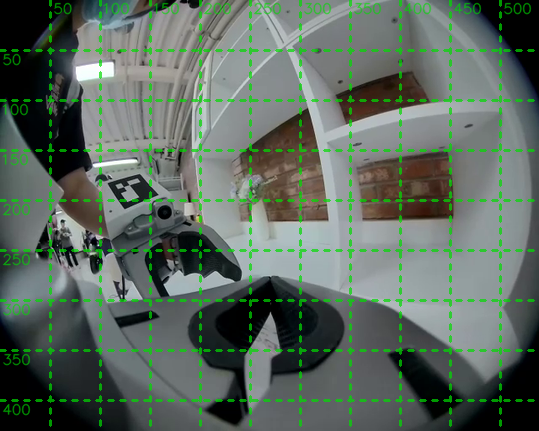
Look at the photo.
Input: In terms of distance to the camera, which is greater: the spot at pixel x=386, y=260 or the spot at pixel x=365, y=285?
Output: The spot at pixel x=386, y=260.
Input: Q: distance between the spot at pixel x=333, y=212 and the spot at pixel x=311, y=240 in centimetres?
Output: Approximately 32.5 cm.
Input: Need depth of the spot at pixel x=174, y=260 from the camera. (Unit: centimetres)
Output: Approximately 16.0 cm.
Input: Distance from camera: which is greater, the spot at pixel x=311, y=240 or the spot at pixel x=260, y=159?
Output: The spot at pixel x=260, y=159.
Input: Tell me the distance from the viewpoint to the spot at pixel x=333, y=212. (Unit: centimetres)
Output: Approximately 17.2 cm.
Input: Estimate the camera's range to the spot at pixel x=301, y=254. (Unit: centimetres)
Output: Approximately 39.2 cm.
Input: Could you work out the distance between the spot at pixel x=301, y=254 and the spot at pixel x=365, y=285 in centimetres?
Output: Approximately 22.9 cm.
